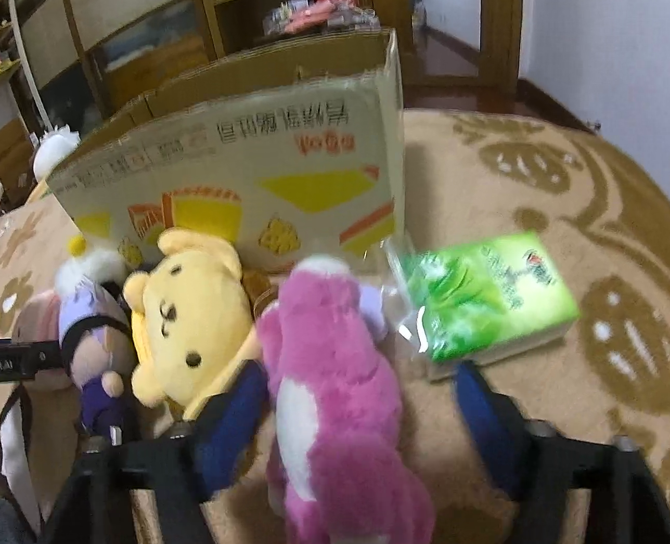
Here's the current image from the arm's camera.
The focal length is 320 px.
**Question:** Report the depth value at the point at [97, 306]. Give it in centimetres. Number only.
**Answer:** 14.1

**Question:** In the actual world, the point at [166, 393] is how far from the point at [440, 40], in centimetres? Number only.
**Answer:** 275.3

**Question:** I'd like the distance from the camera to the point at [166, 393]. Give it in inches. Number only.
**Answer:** 4.7

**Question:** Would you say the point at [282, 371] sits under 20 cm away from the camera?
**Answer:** Yes.

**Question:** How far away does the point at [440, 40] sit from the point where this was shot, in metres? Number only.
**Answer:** 1.937

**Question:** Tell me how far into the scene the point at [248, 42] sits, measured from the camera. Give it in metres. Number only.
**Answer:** 1.148

